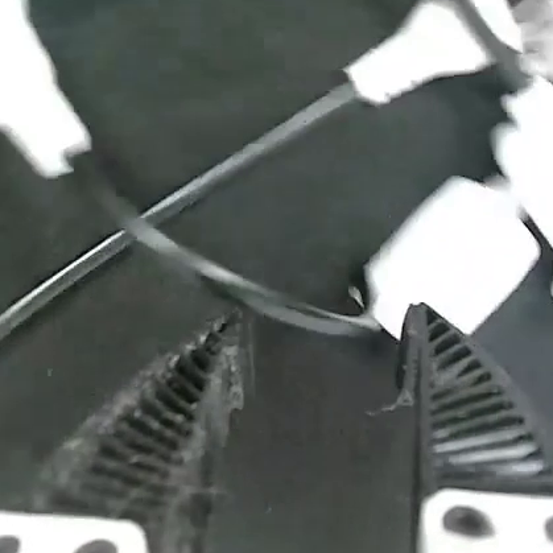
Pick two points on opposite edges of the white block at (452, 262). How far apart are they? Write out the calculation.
Actual size ≈ 5.5 cm
Opposite edges: (385, 329), (516, 199)
Size in pixels = √((516 − 385)² + (329 − 199)²) = 185 px
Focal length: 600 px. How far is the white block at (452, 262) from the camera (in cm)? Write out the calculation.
Depth = focal length × actual size / size in pixels = 600 × 5.5 / 185 = 17.8 cm
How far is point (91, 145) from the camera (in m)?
0.152
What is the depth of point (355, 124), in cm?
17.1
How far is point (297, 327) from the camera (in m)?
0.186
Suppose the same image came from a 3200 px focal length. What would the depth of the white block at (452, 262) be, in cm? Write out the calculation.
Depth = focal length × actual size / size in pixels = 3200 × 5.5 / 185 = 95.1 cm
